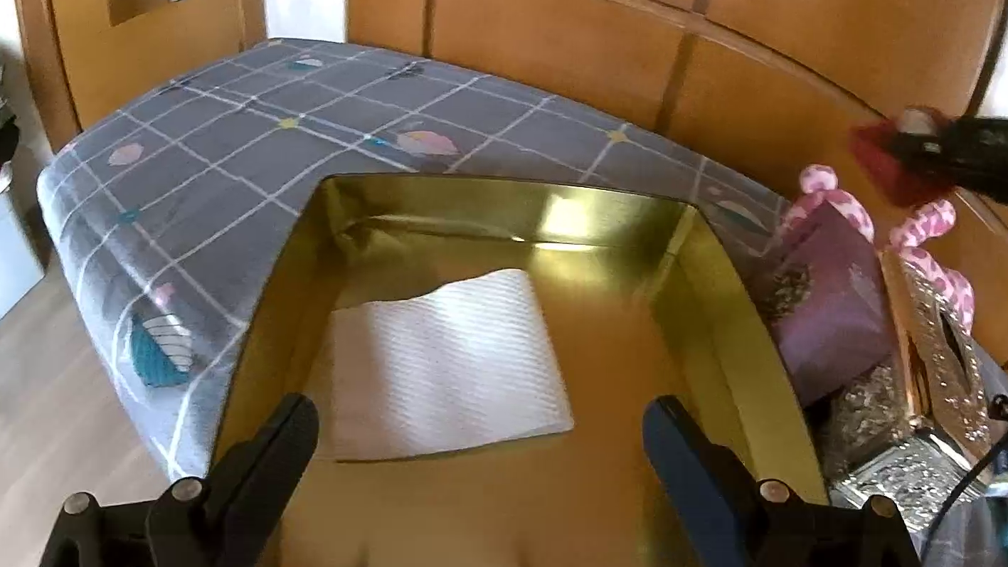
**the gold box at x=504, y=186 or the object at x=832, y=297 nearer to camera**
The object at x=832, y=297 is closer to the camera.

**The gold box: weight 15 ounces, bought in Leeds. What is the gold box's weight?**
15 ounces

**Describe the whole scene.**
An open gold box holding a folded white cloth sits on a grey-blue checked cover, with two dark gripper fingers in front of it. On the right are a purple item, some shiny metallic items and something pink and patterned, with a blurry red and dark shape above them. Brown wooden panels run along the back, and a bit of floor shows on the left.

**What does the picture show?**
A gripper is held over a shiny gold box with a folded white cloth inside, resting on a grey checked surface.

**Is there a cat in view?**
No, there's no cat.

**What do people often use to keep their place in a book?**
A bookmark

